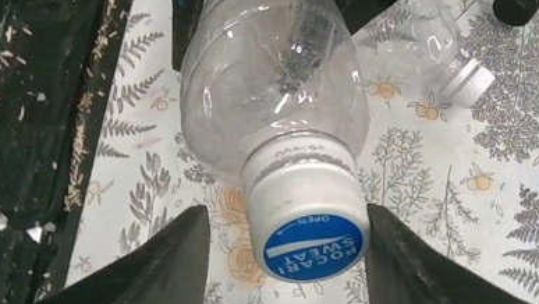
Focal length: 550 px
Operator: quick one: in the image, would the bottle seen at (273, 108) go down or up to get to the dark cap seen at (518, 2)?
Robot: Up.
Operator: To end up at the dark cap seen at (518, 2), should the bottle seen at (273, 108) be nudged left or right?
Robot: Right.
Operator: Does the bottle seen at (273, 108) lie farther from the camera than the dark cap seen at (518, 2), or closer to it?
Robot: Closer.
